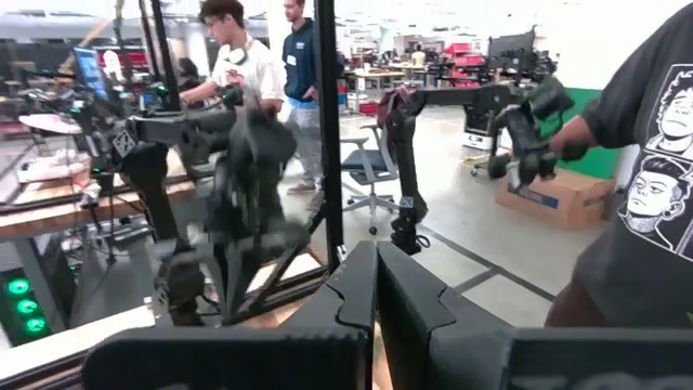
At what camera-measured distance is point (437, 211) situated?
342.2 centimetres

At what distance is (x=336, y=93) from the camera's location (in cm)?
72.7

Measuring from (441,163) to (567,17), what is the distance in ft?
7.144

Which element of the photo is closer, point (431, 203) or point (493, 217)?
point (493, 217)

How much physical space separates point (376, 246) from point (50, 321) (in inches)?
88.17

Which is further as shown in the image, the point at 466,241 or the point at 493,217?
the point at 493,217

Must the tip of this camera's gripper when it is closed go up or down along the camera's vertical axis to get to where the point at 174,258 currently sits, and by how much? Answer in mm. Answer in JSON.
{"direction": "down", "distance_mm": 97}

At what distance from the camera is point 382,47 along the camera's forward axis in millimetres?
5333

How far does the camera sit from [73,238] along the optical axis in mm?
2344

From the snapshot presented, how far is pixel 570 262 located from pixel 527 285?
0.484 metres

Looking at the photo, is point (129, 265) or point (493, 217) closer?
point (129, 265)

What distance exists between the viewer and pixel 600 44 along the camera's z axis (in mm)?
2979

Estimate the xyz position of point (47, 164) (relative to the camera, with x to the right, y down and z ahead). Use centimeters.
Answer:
(-175.4, -19.9, 201.8)

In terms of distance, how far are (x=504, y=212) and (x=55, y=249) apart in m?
3.381

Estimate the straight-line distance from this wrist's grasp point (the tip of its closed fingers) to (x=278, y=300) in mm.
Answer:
802

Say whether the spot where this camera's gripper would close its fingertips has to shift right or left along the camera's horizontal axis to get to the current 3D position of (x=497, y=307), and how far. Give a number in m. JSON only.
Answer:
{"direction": "right", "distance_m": 0.881}

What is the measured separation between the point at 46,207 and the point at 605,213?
392.0 cm

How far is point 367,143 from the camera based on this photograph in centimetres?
340.7

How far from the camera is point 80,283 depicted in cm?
216.8

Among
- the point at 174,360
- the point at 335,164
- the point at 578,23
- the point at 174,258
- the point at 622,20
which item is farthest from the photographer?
the point at 578,23

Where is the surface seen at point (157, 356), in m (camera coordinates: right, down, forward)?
(-0.018, 0.015, 0.033)

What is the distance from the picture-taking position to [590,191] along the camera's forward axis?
9.401 feet

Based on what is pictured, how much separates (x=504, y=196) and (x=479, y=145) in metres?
1.888

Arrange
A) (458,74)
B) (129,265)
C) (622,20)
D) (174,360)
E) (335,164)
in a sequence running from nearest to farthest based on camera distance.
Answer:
(174,360) < (335,164) < (129,265) < (622,20) < (458,74)

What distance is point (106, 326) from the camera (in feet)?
2.636

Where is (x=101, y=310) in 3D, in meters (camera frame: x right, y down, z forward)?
(-1.406, 0.636, 1.972)

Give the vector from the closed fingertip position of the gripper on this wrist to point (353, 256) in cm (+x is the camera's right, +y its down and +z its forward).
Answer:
(-0.9, -0.4, -1.9)
